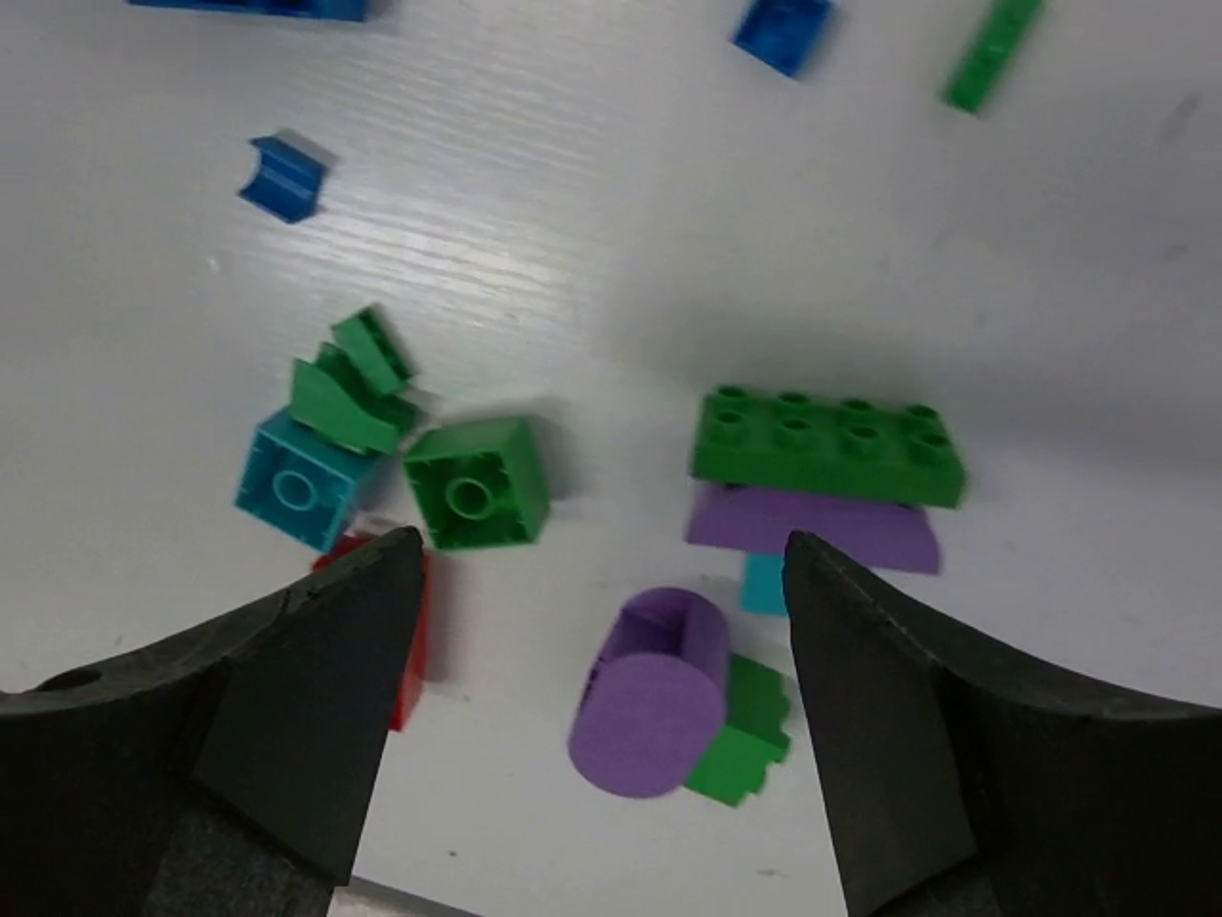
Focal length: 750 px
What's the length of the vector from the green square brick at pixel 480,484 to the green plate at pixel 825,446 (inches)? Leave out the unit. 3.6
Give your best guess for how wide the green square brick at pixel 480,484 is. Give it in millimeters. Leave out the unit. 37
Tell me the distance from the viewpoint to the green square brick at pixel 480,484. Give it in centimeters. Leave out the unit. 20.6
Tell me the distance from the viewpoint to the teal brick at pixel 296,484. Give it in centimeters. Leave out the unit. 22.2
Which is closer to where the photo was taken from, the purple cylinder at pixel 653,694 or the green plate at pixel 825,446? green plate
